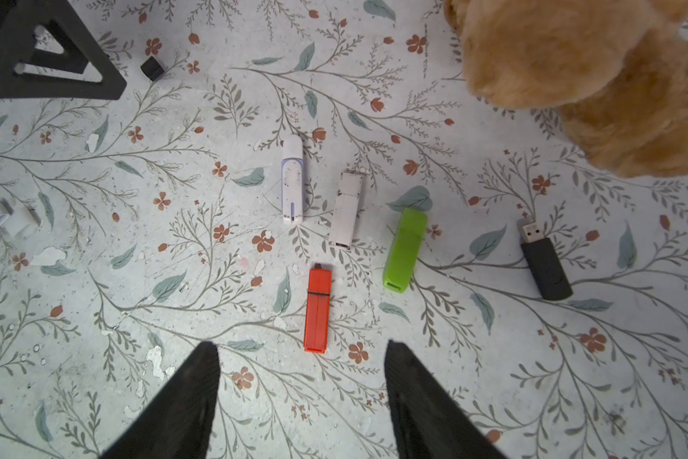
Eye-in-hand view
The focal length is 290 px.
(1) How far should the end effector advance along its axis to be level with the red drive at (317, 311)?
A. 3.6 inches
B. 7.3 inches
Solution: A. 3.6 inches
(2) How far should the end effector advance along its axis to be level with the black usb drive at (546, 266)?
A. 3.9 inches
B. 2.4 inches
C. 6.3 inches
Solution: A. 3.9 inches
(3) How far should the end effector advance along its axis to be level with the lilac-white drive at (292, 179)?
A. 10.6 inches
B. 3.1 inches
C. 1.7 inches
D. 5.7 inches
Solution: D. 5.7 inches
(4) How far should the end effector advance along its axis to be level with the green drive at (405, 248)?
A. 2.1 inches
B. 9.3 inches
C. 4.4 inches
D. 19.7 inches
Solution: C. 4.4 inches
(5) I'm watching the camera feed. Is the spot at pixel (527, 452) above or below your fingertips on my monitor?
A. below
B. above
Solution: A. below
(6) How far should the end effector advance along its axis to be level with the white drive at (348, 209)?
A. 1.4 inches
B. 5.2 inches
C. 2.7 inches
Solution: B. 5.2 inches
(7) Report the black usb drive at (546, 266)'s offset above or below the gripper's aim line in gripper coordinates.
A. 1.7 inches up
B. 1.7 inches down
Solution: B. 1.7 inches down
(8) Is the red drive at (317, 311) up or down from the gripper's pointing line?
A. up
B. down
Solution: B. down
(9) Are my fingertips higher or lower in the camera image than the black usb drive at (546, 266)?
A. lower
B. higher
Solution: A. lower
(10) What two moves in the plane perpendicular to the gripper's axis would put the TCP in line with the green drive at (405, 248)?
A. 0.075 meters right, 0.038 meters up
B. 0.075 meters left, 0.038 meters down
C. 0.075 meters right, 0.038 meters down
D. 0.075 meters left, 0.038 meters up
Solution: C. 0.075 meters right, 0.038 meters down
